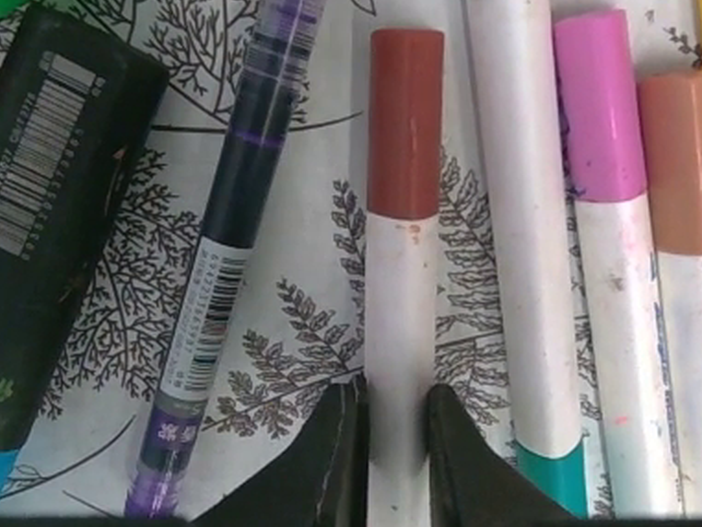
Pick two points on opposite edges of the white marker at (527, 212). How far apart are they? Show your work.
Physical span: about 1.2 cm
Edge pixels: (492, 215), (564, 210)
Span in the image = sqrt((564 - 492)^2 + (215 - 210)^2) = 72 px
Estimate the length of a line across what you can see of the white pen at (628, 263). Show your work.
Physical span: about 1.2 cm
Edge pixels: (583, 269), (653, 261)
Span in the image = sqrt((653 - 583)^2 + (269 - 261)^2) = 70 px
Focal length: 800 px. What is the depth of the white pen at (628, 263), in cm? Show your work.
Distance = focal length * physical span / span in the image = 800 * 1.2 / 70 = 13.7 cm
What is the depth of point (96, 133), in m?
0.12
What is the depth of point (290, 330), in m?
0.15
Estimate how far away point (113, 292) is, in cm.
14.4
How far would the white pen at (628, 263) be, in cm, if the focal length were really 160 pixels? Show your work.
Distance = focal length * physical span / span in the image = 160 * 1.2 / 70 = 2.7 cm
